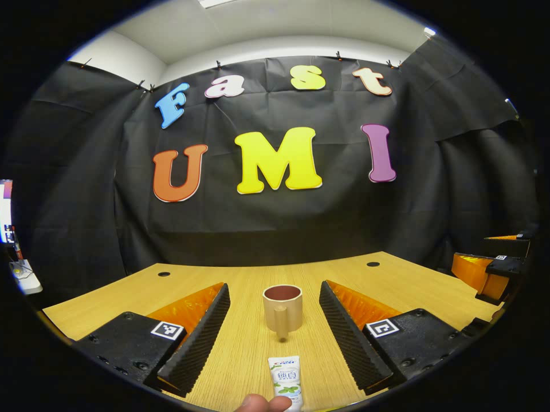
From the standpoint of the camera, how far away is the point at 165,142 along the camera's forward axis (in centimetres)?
71.4

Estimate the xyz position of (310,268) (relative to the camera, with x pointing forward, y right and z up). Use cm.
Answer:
(60.2, 12.6, -25.0)

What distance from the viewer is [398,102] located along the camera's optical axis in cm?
63.6

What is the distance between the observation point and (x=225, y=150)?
72.0cm

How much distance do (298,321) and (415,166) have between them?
31.77 inches

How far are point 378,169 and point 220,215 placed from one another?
69.7 centimetres

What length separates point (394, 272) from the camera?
1.460 feet

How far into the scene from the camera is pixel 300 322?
0.274m

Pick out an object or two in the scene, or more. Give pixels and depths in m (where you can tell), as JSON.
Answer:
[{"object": "wooden desktop", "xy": [404, 280], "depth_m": 0.377}, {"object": "white toothpaste tube", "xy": [285, 382]}, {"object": "beige cup", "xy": [282, 308], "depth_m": 0.240}]

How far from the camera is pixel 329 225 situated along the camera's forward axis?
2.356 ft

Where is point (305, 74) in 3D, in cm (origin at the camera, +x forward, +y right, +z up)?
(72.0, 15.9, 79.0)

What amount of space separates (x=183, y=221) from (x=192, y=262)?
20.6cm

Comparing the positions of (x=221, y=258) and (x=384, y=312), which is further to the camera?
(x=221, y=258)

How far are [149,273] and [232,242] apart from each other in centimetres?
37.5

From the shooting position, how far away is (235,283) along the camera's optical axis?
19.93 inches

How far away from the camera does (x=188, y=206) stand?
706 mm
